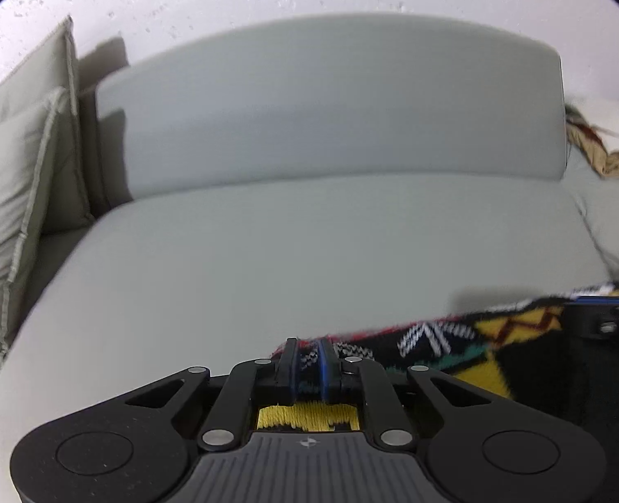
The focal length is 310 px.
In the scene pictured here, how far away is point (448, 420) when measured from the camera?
5.9cm

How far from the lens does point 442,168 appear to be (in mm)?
418

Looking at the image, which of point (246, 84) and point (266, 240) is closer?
point (266, 240)

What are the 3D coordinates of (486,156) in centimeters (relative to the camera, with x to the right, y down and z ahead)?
(26.9, -15.1, 39.6)

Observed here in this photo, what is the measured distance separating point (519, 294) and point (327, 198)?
0.26 meters

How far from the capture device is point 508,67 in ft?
1.10

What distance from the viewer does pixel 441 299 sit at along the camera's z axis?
25.8 centimetres

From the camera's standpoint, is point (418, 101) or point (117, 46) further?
point (117, 46)

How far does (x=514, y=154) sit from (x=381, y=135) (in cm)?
21.7

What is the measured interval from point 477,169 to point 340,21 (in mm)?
308

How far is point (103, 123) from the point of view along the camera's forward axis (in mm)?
486

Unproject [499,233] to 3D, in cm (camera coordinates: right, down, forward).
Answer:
(22.5, -2.5, 31.2)

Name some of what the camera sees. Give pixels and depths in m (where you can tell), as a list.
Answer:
- patterned knit garment (463,348)
- sofa backrest (328,110): 0.419 m
- grey sofa seat (266,266): 0.321 m

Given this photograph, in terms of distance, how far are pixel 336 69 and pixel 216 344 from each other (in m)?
0.40

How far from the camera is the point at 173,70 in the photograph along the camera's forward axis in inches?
16.93

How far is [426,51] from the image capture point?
357mm

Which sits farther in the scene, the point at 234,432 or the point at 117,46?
the point at 117,46

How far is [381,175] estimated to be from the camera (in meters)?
0.43
